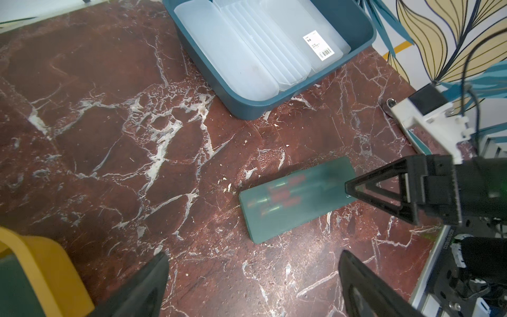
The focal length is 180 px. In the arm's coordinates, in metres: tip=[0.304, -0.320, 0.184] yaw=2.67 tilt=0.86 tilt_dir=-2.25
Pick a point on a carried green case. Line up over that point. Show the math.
Carried green case: pixel (287, 201)
Going straight down, the gripper lands at: (225, 240)
Error right in the picture ≈ 0.086 m
Error up in the picture ≈ 0.049 m
Picture right, in the arm's axes = (cos(yaw), sin(yaw)) = (cos(2.67), sin(2.67)) = (-0.891, 0.454)
Picture up, in the arm's axes = (-sin(yaw), cos(yaw)) = (-0.454, -0.891)
Move = error right × picture right + error up × picture up = 0.086 × (-0.891, 0.454) + 0.049 × (-0.454, -0.891) = (-0.099, -0.005) m
Target = tip + move = (0.304, -0.320) + (-0.099, -0.005) = (0.205, -0.325) m
Length of the move = √((-0.099)² + (-0.005)²) = 0.099 m
Lined up already (within 0.02 m)? 0.099 ≥ 0.02, so no
